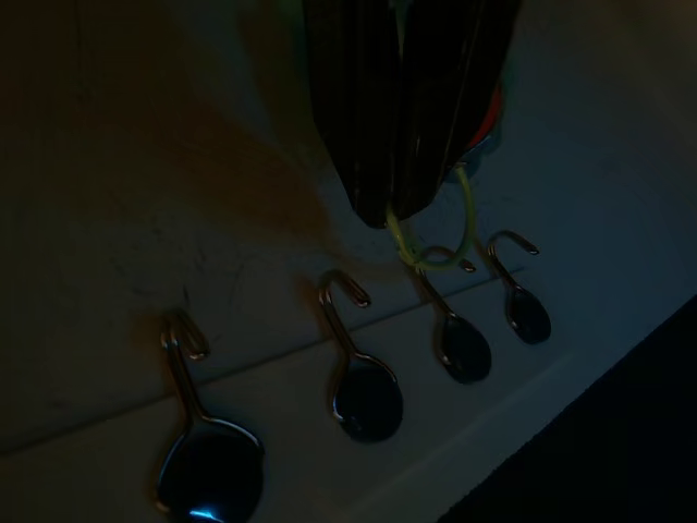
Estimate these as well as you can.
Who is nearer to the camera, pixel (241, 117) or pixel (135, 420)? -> pixel (135, 420)
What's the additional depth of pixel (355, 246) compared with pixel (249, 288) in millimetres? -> 21
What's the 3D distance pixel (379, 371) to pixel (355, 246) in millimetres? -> 36
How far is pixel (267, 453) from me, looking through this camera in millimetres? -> 90
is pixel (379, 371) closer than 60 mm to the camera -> no
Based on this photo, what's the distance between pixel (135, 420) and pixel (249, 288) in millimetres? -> 36
